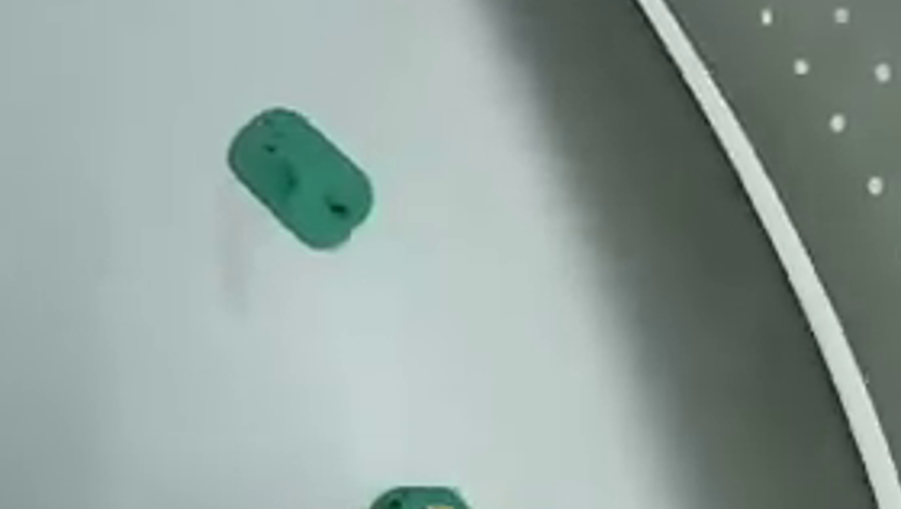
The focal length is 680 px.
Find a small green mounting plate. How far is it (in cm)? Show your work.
Location: (297, 175)
Endpoints: (270, 208), (332, 147)
Size in the image = √((332 − 270)² + (208 − 147)²) = 87 px
True size ≈ 2.4 cm
Depth = focal length × true size / size in the image = 680 × 2.4 / 87 = 18.8 cm
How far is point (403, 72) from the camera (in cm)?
22.8
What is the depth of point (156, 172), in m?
0.183
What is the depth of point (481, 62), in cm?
24.1
